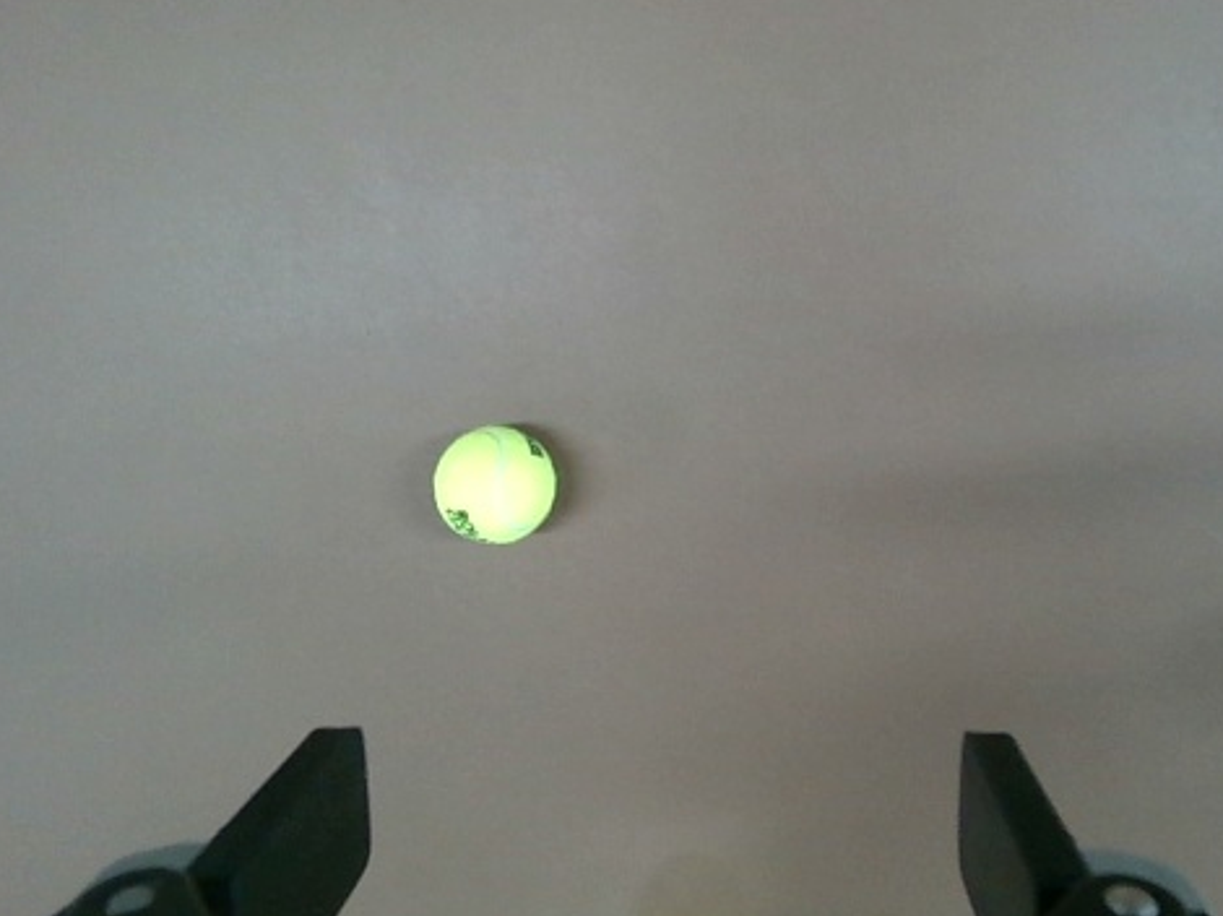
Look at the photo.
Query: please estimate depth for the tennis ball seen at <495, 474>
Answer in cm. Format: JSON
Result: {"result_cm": 56.2}
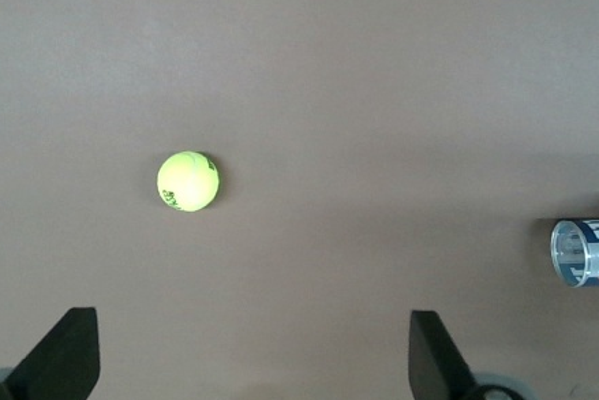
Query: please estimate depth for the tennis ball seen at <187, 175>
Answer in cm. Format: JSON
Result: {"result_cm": 58.2}
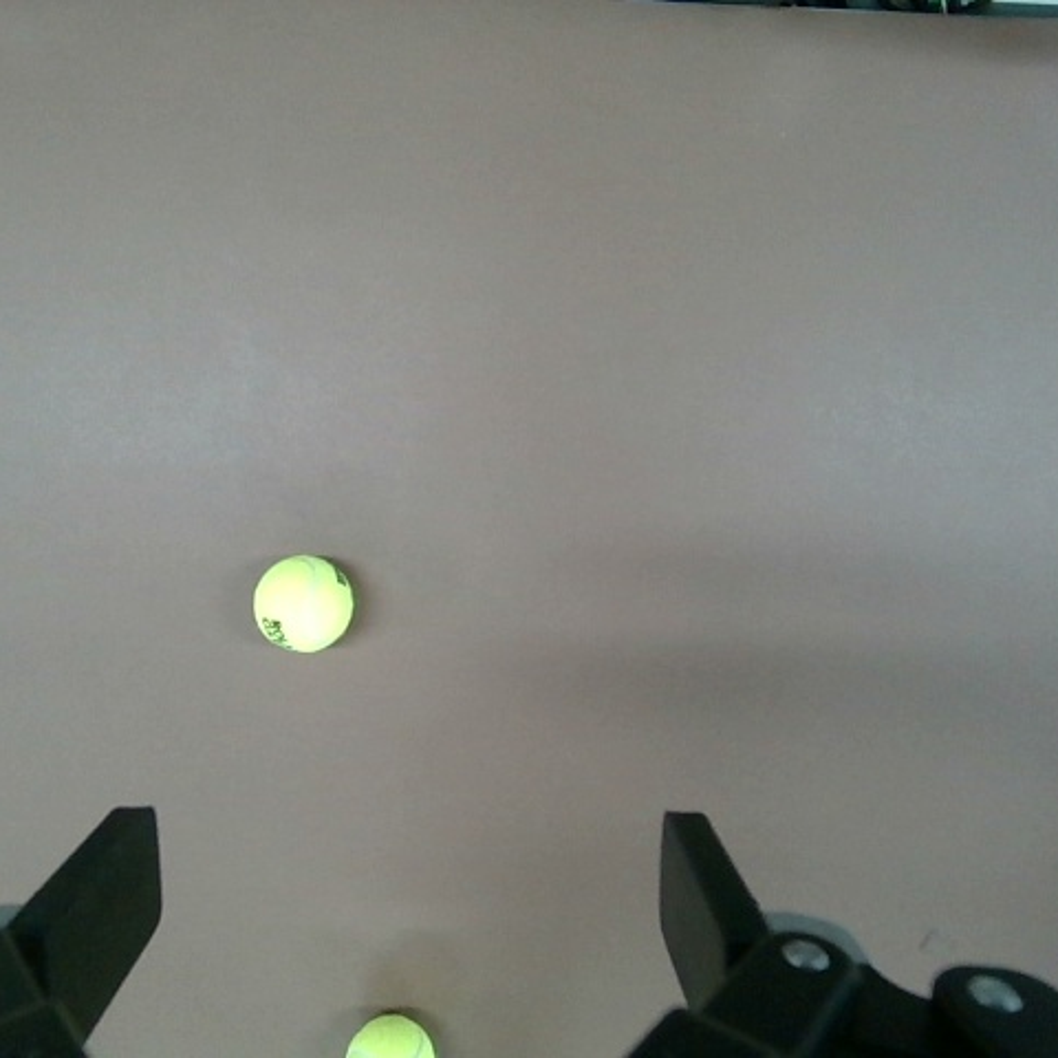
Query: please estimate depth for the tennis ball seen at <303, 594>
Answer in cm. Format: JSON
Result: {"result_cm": 58.3}
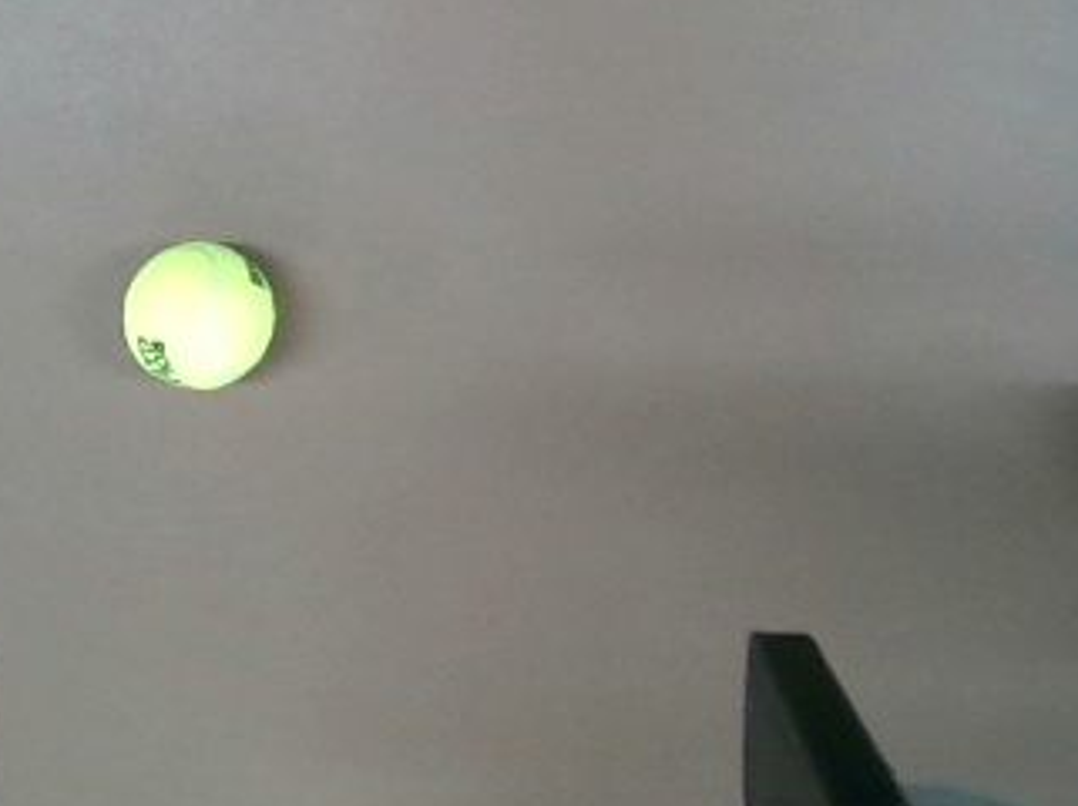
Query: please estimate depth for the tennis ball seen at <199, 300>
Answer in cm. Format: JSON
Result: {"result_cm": 58.2}
